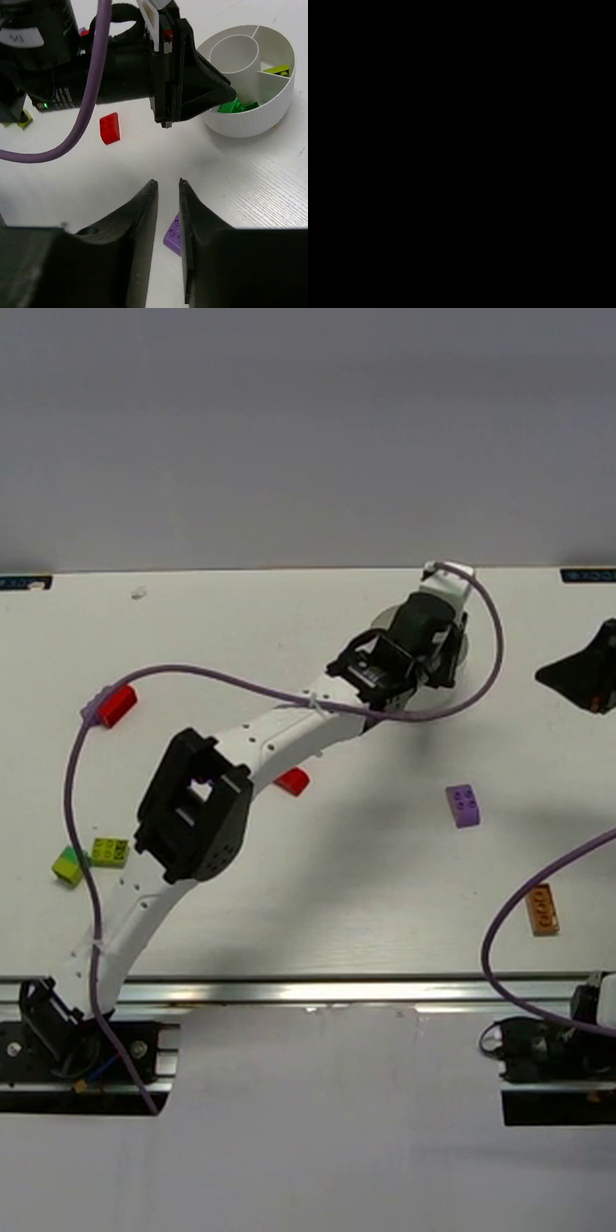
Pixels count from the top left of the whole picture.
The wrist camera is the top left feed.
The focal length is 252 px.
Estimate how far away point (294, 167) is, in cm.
35.4
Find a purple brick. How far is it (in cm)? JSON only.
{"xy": [174, 233], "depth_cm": 35.6}
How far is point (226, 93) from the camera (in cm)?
28.0
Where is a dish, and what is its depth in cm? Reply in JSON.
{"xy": [249, 125], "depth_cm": 33.2}
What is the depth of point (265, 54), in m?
0.380
